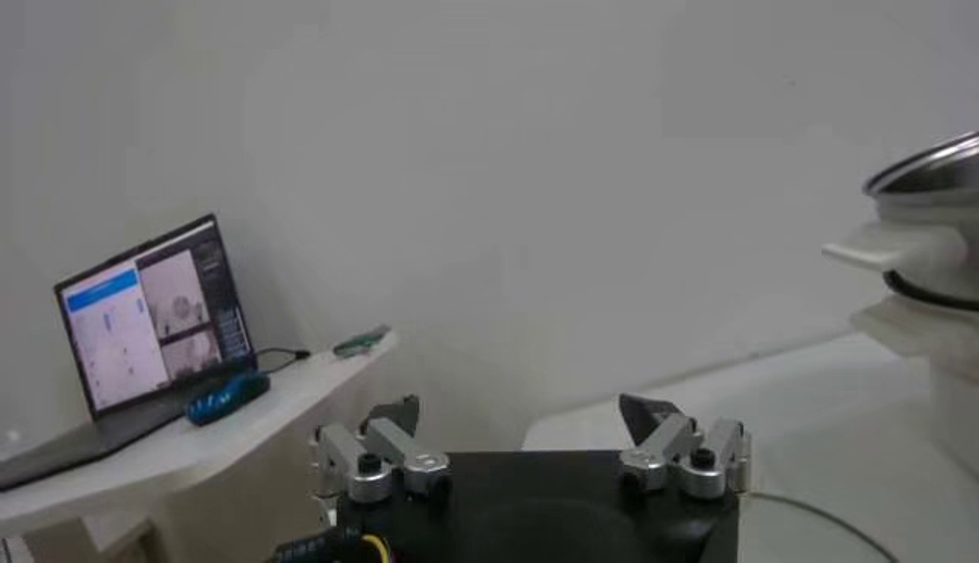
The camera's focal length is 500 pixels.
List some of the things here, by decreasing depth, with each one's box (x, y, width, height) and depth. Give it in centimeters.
1. black laptop: [0, 214, 255, 277]; 80.2 cm
2. blue computer mouse: [185, 372, 86, 53]; 51.8 cm
3. white electric pot: [823, 133, 156, 338]; 29.5 cm

